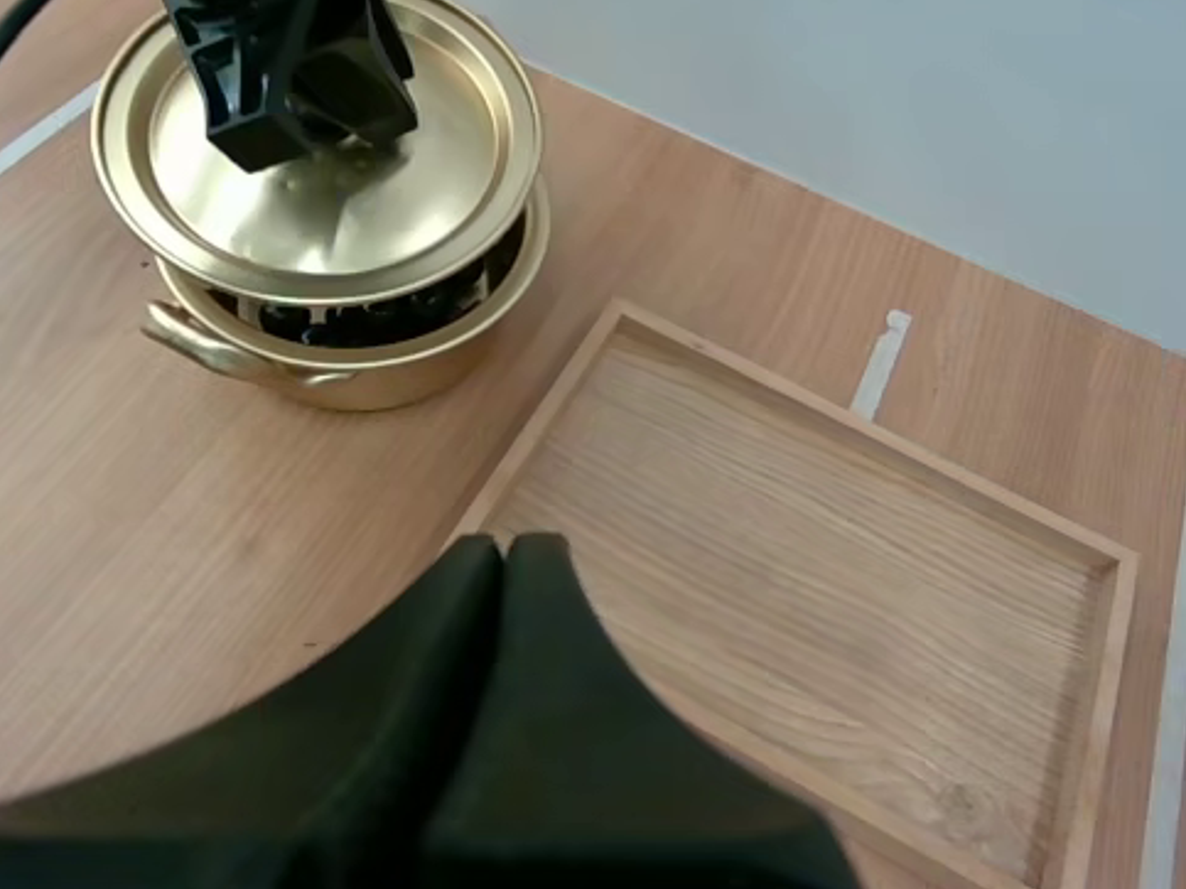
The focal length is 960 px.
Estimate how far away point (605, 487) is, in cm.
42.2
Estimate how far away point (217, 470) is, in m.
0.408
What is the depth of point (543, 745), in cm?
6.5
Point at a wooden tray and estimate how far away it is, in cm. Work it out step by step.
Position in the image: (887, 629)
Endpoints: (507, 455), (1104, 754)
Span in pixels = sqrt((1104 - 507)**2 + (754 - 455)**2) = 668 px
Physical span ~ 26.6 cm
Distance from the camera = focal length * physical span / span in pixels = 960 * 26.6 / 668 = 38.2 cm
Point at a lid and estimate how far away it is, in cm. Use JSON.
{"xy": [347, 224], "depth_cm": 35.7}
